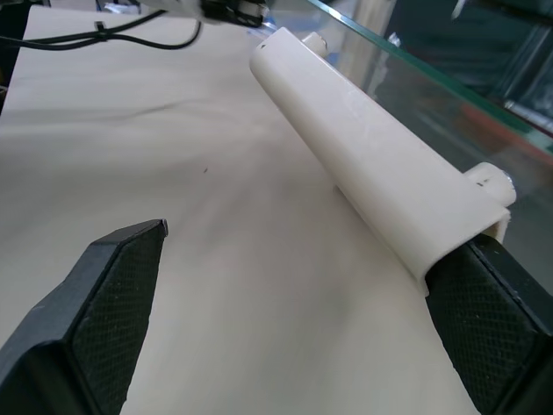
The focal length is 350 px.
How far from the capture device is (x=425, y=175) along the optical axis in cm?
8.6

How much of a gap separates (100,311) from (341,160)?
2.80 inches

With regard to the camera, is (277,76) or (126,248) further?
(277,76)

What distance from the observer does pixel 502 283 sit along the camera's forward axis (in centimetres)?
6.5

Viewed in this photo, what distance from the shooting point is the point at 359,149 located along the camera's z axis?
0.319ft

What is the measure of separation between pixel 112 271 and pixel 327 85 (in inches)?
3.55

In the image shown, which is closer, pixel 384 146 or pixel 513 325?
pixel 513 325

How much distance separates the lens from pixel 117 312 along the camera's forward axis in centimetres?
6.9

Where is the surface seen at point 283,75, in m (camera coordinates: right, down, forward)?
(0.003, -0.051, 0.132)

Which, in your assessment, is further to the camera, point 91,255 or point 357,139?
point 357,139

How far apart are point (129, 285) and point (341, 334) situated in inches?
5.99

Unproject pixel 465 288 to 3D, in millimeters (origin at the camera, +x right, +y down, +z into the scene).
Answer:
(39, 17, 72)

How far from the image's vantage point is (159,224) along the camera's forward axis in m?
0.093

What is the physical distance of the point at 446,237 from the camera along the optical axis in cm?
7.4

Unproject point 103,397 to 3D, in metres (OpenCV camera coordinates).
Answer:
(-0.032, 0.035, 0.063)

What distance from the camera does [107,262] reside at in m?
0.069

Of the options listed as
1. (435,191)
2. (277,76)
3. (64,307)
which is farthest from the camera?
(277,76)

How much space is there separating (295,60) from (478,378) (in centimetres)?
11.8

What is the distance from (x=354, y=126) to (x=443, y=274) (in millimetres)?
48

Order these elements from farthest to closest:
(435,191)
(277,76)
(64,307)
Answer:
1. (277,76)
2. (435,191)
3. (64,307)

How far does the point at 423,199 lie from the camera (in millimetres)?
81

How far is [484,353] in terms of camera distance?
0.067 m

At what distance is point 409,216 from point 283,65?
0.280 feet
